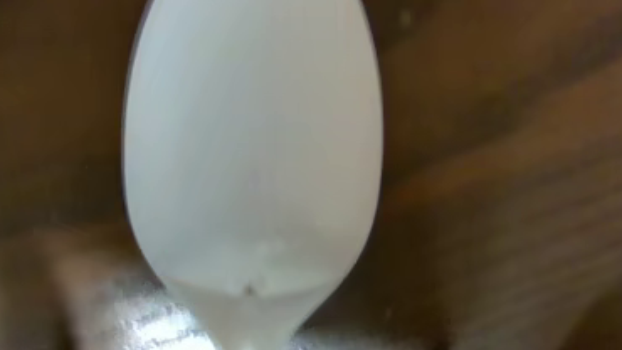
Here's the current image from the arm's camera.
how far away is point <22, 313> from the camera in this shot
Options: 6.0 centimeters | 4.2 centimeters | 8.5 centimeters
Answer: 8.5 centimeters
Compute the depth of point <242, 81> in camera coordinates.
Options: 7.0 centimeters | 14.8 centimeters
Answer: 7.0 centimeters
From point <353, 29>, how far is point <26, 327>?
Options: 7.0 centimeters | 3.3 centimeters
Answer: 7.0 centimeters
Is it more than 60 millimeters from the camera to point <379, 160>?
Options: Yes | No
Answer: Yes
